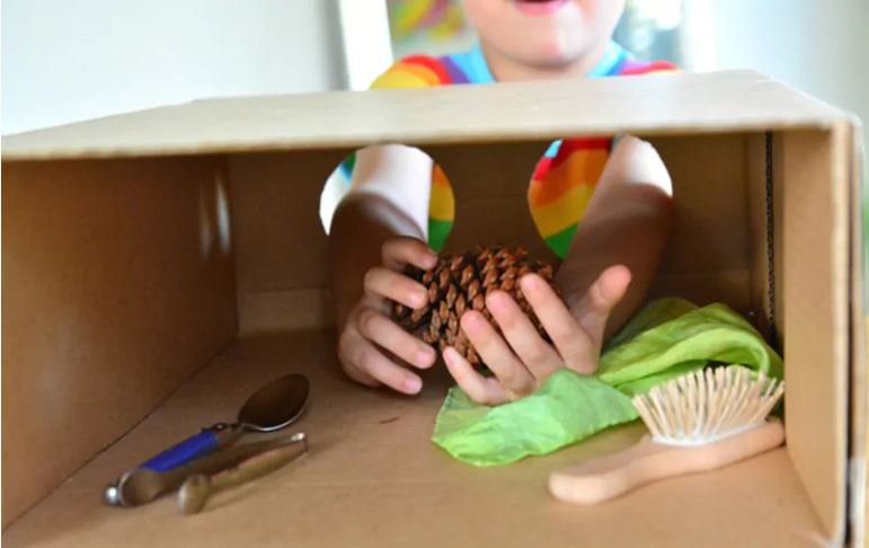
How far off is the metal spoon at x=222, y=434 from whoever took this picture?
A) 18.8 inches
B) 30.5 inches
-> B) 30.5 inches
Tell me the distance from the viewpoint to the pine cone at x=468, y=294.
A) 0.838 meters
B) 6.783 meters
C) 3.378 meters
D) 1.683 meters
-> A) 0.838 meters
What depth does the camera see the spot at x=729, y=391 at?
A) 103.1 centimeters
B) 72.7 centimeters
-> B) 72.7 centimeters
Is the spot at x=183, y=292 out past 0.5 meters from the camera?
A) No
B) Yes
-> B) Yes
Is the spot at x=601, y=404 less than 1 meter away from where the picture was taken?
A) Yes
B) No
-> A) Yes
